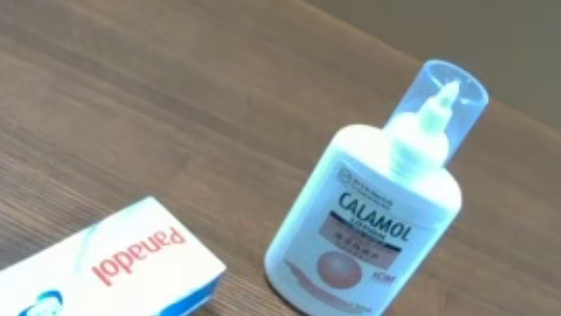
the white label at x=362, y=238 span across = 5.0cm
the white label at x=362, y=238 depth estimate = 29.4cm
